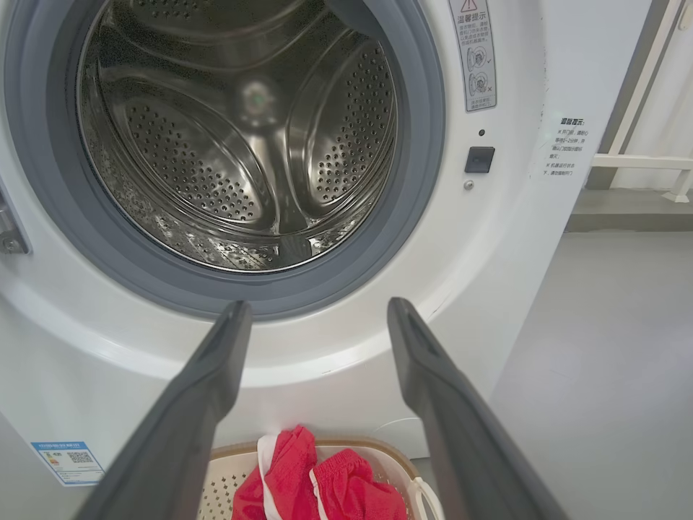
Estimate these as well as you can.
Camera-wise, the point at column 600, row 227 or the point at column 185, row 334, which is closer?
The point at column 185, row 334.
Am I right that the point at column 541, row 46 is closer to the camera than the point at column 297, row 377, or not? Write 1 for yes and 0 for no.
1
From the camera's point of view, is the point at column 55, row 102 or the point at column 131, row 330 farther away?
The point at column 131, row 330.
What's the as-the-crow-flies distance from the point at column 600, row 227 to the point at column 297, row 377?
1354mm.
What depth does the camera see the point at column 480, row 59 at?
268mm.
